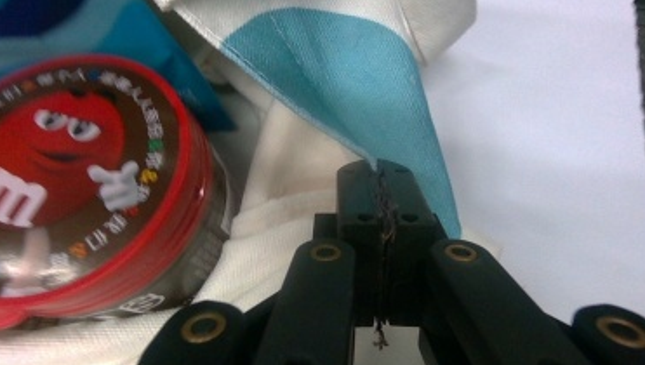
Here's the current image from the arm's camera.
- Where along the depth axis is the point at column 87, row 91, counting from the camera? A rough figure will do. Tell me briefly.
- Estimated at 95mm.
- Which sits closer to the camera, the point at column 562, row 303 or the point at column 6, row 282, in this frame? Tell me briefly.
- The point at column 6, row 282, I think.
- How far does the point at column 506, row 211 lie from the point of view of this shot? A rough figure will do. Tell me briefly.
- 153mm or so.
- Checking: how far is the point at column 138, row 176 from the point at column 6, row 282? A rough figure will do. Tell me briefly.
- Around 32mm.
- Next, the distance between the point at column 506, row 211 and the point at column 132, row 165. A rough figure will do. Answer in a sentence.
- I get 137mm.
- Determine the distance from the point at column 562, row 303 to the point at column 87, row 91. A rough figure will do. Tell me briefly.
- 168mm or so.
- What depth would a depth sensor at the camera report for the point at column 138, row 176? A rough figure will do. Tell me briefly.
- Estimated at 85mm.
